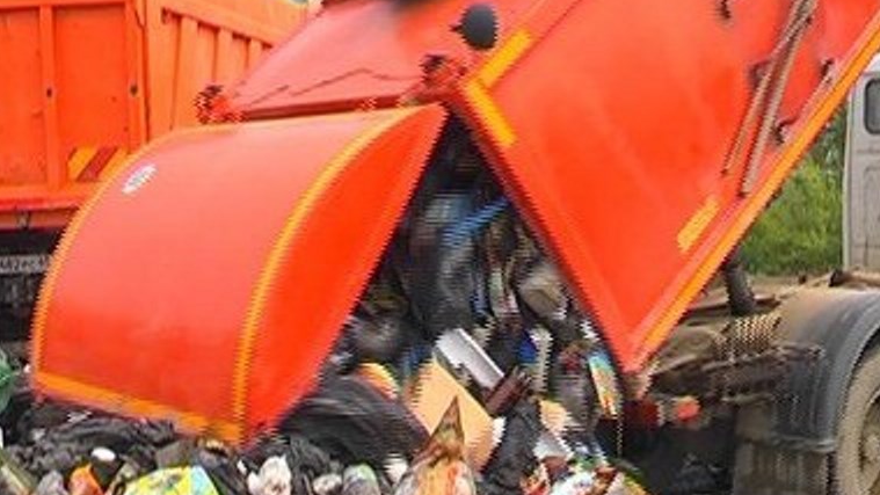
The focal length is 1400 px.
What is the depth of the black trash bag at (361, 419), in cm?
367.6
